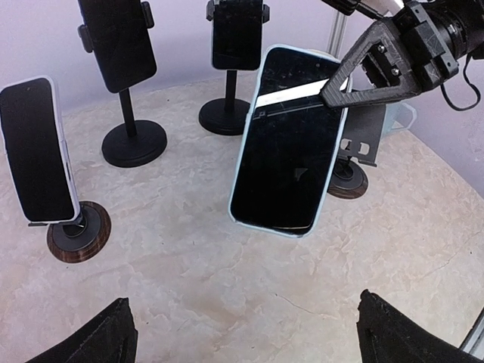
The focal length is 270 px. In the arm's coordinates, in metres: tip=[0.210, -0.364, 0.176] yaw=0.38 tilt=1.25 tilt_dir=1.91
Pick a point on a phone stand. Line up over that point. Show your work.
Phone stand: at (74, 242)
Going straight down, the gripper lands at: (228, 362)
Error right in the picture ~ -0.191 m
Error up in the picture ~ 0.116 m
Picture right, in the arm's axes = (cos(yaw), sin(yaw)) = (cos(0.38), sin(0.38)) = (0.929, 0.371)
Picture up, in the arm's axes = (-sin(yaw), cos(yaw)) = (-0.371, 0.929)
Move = error right * picture right + error up * picture up = -0.191 * (0.929, 0.371) + 0.116 * (-0.371, 0.929) = (-0.220, 0.037) m
Target = tip + move = (0.210, -0.364) + (-0.220, 0.037) = (-0.010, -0.327) m
Length of the move = sqrt((-0.220)**2 + 0.037**2) = 0.223 m
Lined up to begin with (within 0.02 m)? 0.223 >= 0.02, so no
